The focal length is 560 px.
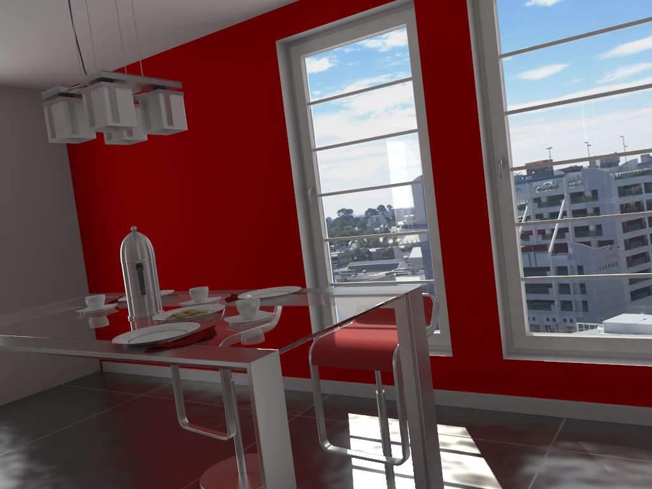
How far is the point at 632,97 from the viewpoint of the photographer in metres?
2.78

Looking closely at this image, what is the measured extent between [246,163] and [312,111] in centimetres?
62

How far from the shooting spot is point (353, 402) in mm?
3642

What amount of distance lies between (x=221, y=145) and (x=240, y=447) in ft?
7.27

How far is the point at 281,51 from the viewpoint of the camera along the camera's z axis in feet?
12.5

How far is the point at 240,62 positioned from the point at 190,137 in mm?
724

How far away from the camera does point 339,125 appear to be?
3715 millimetres

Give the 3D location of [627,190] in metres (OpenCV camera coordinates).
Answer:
(1.52, -0.27, 2.85)

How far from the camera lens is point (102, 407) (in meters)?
4.18

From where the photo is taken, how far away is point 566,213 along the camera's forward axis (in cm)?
302

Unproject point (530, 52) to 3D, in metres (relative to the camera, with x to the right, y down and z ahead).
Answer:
(1.09, -1.03, 3.02)

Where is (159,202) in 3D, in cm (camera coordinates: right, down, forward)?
(-135, -34, 457)

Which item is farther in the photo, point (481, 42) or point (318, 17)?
point (318, 17)

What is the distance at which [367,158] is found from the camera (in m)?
3.63

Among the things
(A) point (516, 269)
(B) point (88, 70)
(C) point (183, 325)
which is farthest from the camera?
(B) point (88, 70)

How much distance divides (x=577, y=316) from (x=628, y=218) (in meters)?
0.58

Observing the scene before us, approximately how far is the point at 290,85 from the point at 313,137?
1.30ft

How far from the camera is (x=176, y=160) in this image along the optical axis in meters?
4.41

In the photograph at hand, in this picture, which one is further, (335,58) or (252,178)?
(252,178)

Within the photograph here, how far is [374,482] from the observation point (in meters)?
2.55

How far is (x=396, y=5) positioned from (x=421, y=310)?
2300mm

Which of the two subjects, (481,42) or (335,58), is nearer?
(481,42)

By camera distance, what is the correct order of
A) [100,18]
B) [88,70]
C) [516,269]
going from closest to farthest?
[516,269]
[100,18]
[88,70]
